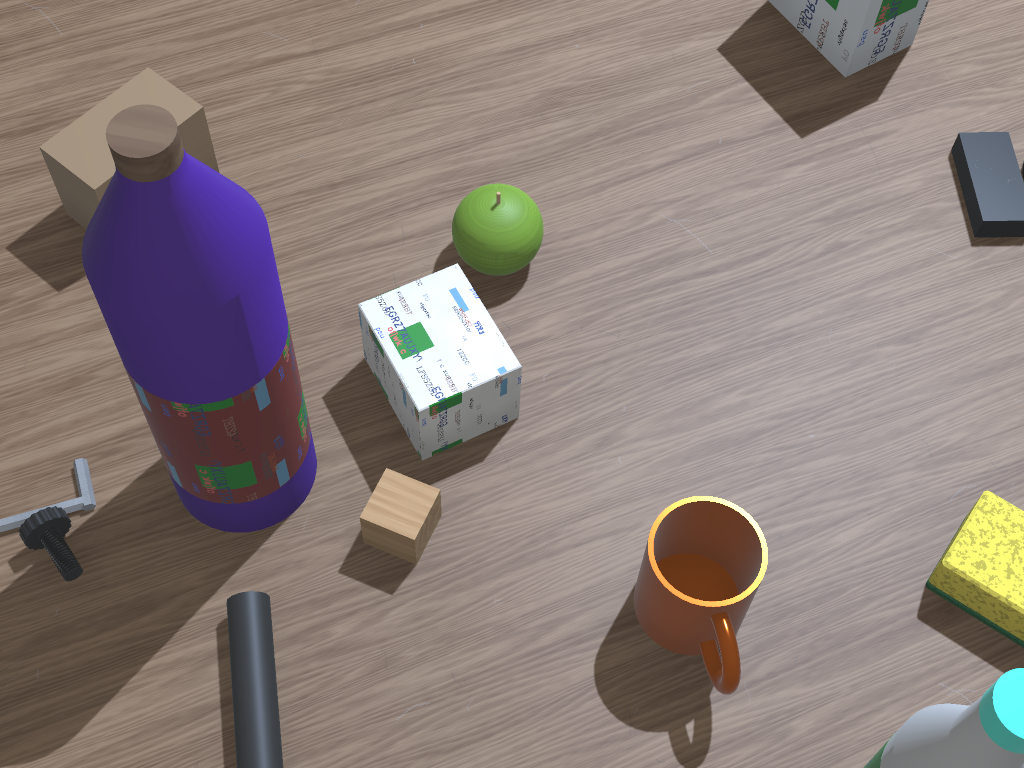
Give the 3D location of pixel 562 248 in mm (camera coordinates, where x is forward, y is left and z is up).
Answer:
(936, -35, 94)

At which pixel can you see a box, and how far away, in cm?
[440,360], 81.2 cm

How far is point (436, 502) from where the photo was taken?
2.627 feet

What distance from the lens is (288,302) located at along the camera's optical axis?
35.70 inches

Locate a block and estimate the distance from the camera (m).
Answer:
[990, 183], 0.951 m

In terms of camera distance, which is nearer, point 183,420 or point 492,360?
point 183,420

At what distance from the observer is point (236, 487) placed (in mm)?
768

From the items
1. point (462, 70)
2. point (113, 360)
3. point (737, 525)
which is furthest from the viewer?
point (462, 70)

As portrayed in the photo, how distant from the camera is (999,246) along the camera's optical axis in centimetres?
94.7

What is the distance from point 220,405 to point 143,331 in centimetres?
7.3

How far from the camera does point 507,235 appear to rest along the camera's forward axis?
2.882 ft

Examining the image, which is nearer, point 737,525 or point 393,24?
point 737,525

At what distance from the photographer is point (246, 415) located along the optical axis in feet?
2.33

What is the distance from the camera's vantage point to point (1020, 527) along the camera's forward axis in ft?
2.60

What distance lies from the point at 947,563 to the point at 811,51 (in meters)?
0.44

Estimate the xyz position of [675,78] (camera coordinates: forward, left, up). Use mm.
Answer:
(1021, -123, 231)

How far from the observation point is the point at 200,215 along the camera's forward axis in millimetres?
604

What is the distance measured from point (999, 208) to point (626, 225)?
259mm

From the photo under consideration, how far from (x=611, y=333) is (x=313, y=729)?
32.2cm
